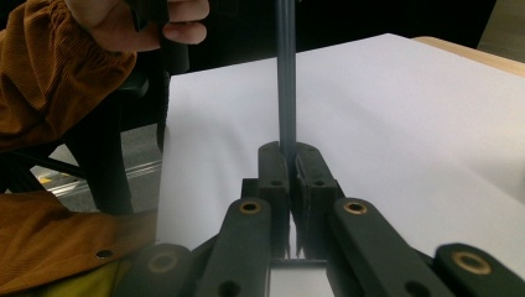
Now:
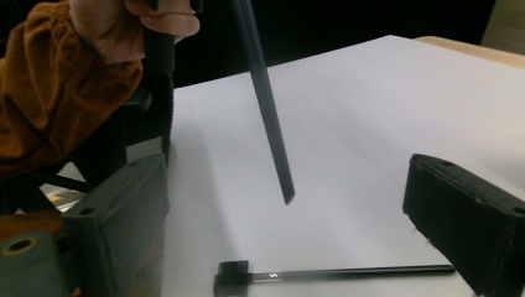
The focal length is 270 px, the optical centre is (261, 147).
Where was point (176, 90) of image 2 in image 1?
[172, 79]
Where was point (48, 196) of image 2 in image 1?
[38, 177]
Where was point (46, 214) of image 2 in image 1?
[38, 195]
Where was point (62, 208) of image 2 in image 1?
[54, 190]
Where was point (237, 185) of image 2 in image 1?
[230, 173]
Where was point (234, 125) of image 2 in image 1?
[230, 115]
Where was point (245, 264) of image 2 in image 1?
hidden
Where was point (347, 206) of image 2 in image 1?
hidden
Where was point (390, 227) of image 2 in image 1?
hidden
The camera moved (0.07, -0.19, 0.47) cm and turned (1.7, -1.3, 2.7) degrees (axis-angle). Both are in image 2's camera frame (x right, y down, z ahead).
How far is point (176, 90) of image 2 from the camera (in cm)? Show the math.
Match in image 1: (172, 79)
Lens distortion: small
With the camera's turn undone = (172, 79) rotated by (-1.7, 1.3, -2.7) degrees = (176, 92)
Parallax in y = 92 - 90 = 2 px, too small to triangulate
Depth by eye: about 54.5 cm
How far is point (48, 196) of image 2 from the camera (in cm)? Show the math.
Match in image 1: (38, 177)
Lens distortion: small
With the camera's turn undone = (38, 177) rotated by (-1.7, 1.3, -2.7) degrees = (49, 195)
Parallax in x = 49 - 48 = 1 px, too small to triangulate
Depth by eye: about 137.0 cm
